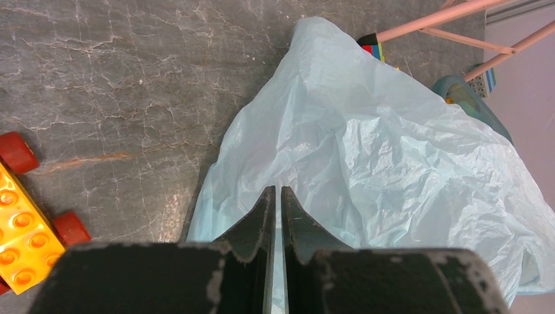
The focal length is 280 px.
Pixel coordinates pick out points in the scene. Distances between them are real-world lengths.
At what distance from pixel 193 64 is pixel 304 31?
0.362 feet

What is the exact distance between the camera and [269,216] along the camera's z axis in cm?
10.4

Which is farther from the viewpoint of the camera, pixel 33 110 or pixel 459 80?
pixel 459 80

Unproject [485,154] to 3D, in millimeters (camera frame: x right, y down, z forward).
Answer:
(166, -3, 229)

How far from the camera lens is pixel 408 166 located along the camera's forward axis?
21.5 cm

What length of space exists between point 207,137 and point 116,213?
10.3 cm

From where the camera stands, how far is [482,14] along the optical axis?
748mm

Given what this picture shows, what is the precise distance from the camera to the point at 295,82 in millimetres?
231

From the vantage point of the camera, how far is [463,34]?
67.3 cm

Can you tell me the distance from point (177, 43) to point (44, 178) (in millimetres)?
152

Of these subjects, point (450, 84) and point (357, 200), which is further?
point (450, 84)

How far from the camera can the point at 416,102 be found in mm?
243

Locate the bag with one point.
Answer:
[366, 150]

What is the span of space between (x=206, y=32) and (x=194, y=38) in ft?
0.051

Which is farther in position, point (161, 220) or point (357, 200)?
point (161, 220)

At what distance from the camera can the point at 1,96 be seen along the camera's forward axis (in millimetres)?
189

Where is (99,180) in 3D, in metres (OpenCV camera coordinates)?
(-0.145, 0.018, 0.223)

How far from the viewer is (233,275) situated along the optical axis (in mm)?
40
